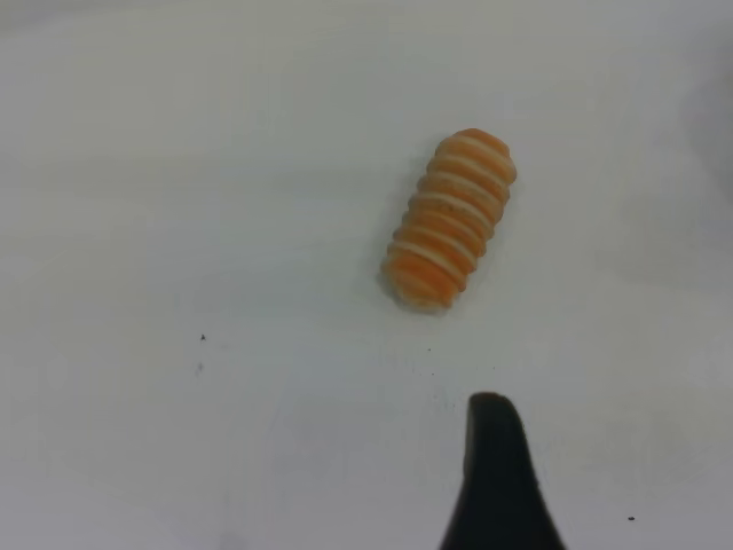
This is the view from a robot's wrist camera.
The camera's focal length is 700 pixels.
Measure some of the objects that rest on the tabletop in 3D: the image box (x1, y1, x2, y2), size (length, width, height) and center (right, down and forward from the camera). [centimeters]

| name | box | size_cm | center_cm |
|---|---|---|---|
| orange striped bread roll | [381, 129, 517, 309] | [14.4, 6.1, 4.0] | [6.1, -4.0, 50.2] |

